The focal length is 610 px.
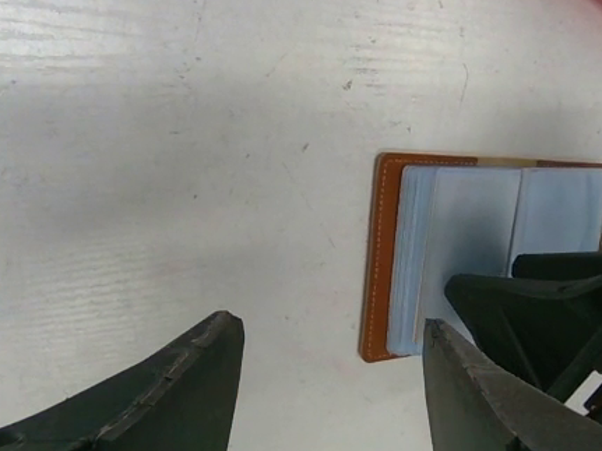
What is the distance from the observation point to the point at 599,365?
207mm

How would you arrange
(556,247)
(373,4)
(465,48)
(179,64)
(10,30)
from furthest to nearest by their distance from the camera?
(556,247)
(465,48)
(373,4)
(179,64)
(10,30)

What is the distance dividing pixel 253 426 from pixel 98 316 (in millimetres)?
92

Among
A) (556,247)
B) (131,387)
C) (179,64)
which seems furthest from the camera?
(556,247)

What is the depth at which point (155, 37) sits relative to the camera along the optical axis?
23.5 centimetres

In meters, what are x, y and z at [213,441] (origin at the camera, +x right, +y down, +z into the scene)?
(-0.018, 0.044, 0.122)

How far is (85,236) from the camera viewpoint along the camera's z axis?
23.8 cm

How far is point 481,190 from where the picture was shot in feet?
0.970

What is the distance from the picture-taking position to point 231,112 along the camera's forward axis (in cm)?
25.2

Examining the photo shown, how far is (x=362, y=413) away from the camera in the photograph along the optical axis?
1.019 feet

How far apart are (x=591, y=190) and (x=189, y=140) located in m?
0.225

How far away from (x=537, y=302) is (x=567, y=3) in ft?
0.556

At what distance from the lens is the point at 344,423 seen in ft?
1.007

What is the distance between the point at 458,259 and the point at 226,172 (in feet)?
0.413

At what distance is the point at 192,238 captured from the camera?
25.6 centimetres

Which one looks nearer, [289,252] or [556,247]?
[289,252]

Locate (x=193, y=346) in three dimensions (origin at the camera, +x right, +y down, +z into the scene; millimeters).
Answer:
(-21, 24, 118)

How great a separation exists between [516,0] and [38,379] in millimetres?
278

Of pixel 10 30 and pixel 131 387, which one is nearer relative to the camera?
pixel 131 387

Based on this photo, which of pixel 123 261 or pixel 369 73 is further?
pixel 369 73

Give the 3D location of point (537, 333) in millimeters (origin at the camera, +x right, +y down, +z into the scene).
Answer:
(100, 45, 246)

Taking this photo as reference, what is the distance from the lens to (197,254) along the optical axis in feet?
0.847

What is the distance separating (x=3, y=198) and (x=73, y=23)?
67 mm
